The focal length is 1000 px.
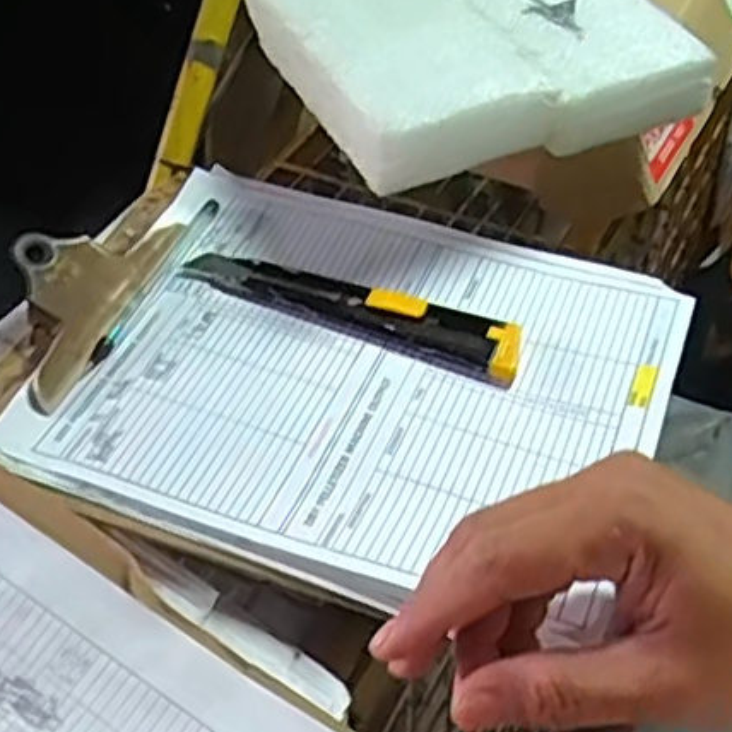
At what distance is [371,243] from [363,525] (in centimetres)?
18.6

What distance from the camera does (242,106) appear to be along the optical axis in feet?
3.436

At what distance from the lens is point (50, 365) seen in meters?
0.496

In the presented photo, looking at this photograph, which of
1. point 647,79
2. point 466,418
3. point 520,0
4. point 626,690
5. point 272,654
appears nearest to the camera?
point 626,690

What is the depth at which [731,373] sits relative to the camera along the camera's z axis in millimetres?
1032

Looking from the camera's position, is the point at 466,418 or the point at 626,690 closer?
the point at 626,690

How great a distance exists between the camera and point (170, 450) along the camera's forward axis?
0.463m

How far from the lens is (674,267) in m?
0.976

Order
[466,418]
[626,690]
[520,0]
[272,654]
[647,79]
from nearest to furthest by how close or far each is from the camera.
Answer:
[626,690], [272,654], [466,418], [647,79], [520,0]

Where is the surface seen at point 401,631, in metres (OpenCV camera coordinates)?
(0.012, 0.088, 0.341)

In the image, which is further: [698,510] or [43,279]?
[43,279]

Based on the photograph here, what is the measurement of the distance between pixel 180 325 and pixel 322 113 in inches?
5.61

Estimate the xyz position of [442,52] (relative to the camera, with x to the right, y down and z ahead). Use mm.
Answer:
(41, -169, 531)

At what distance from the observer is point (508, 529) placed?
33.3 cm

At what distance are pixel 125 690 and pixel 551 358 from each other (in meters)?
0.248

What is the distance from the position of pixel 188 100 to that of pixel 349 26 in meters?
0.399

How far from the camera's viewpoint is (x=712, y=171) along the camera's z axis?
3.085ft

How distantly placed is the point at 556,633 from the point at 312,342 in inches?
7.64

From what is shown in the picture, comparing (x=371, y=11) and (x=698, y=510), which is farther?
(x=371, y=11)

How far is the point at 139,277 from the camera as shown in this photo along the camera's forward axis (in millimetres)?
539

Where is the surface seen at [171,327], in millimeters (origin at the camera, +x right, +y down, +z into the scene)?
(-101, -20, 520)

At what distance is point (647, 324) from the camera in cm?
51.2
